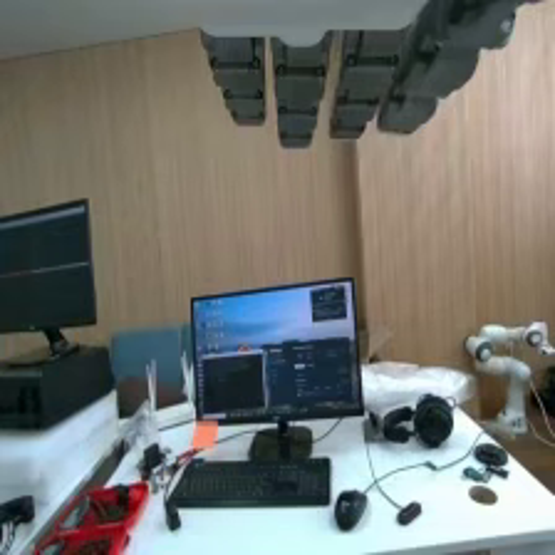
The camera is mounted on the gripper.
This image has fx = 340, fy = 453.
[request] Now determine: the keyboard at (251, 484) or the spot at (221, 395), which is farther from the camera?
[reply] the spot at (221, 395)
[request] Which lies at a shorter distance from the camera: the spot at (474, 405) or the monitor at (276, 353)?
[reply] the monitor at (276, 353)
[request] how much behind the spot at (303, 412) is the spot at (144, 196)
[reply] 1.830 m
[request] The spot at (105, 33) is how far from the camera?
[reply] 2.578 m
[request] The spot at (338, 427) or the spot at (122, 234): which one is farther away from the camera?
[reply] the spot at (122, 234)
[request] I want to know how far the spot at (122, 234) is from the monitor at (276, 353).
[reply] 2.318 m
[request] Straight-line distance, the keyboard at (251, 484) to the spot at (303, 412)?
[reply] 0.231 m
